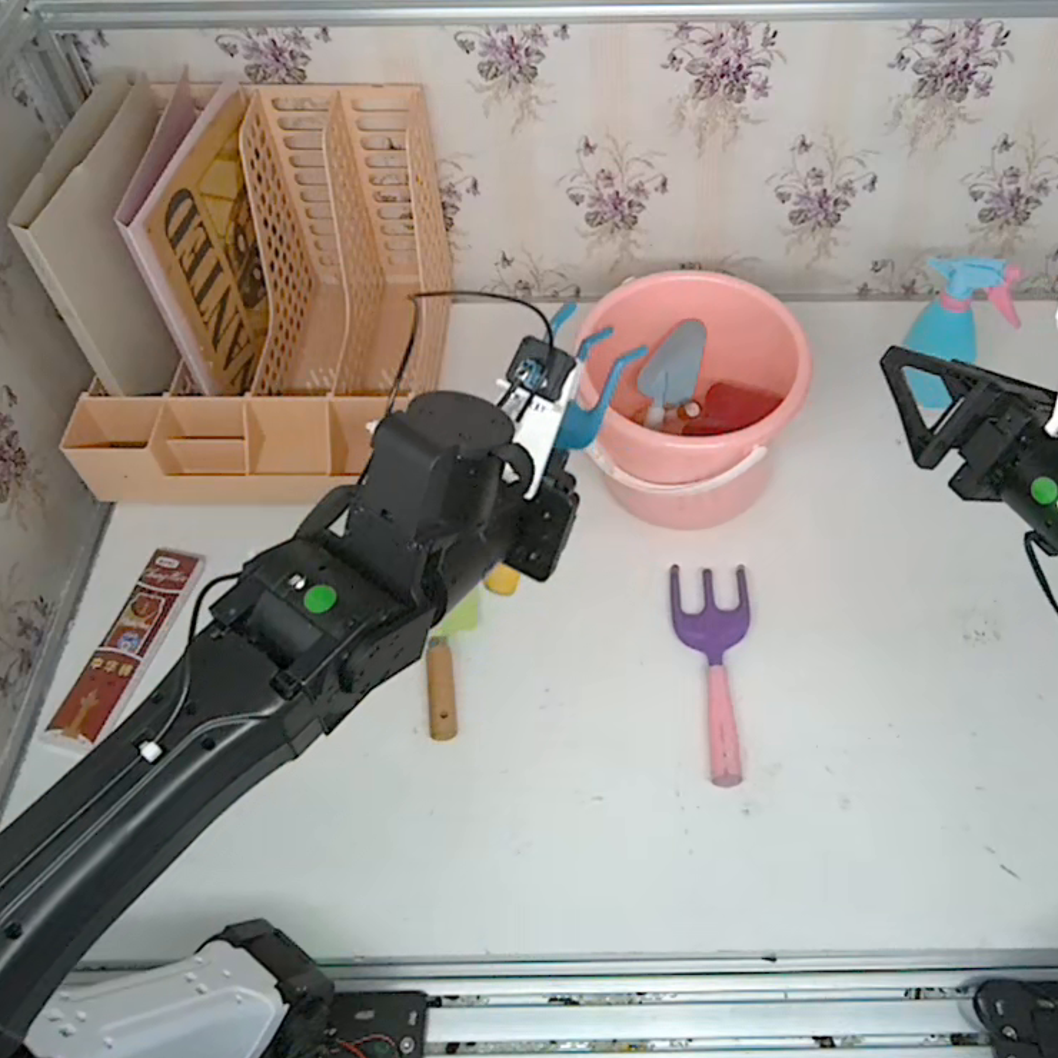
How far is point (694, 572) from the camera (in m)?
0.996
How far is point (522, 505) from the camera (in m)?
0.635
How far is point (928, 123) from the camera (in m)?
1.109
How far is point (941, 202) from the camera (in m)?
1.180
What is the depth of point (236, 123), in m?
1.001
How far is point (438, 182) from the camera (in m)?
1.153
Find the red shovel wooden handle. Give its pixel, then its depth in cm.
(725, 406), 99.6 cm
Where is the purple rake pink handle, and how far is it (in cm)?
(715, 626), 95.4 cm
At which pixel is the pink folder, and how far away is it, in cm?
(182, 126), 95.0 cm
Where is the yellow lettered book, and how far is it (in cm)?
(206, 239), 97.1 cm
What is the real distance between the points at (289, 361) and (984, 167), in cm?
79.3
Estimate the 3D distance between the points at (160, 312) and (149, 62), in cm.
27.9
